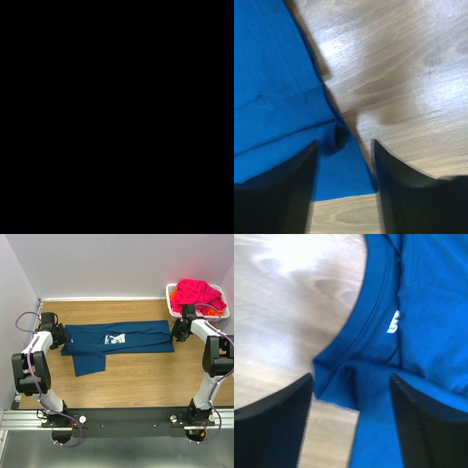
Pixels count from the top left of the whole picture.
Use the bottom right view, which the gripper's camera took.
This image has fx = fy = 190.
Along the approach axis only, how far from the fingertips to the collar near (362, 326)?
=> 58 mm
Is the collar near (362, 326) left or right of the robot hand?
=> right
